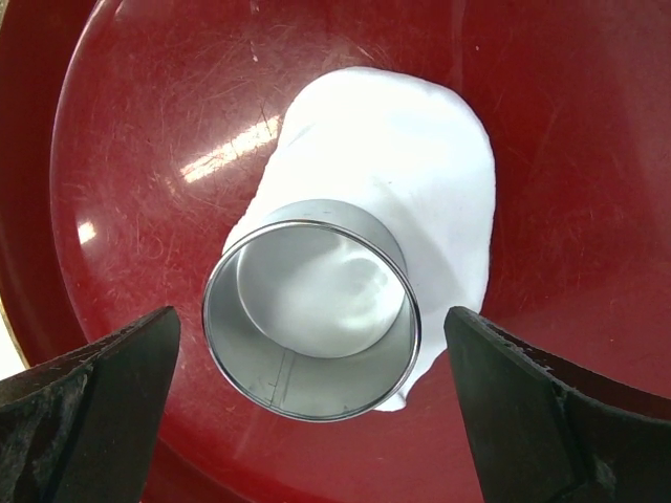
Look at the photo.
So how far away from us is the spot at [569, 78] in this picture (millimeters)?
Roughly 159 mm.
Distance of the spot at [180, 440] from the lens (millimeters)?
I'd say 221 mm.
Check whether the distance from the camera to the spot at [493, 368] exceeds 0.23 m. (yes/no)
No
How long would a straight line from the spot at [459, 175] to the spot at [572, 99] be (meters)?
About 0.051 m, straight-line.
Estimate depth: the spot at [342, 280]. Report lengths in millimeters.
About 177 mm from the camera.
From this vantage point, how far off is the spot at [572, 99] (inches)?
Close to 6.3 in.
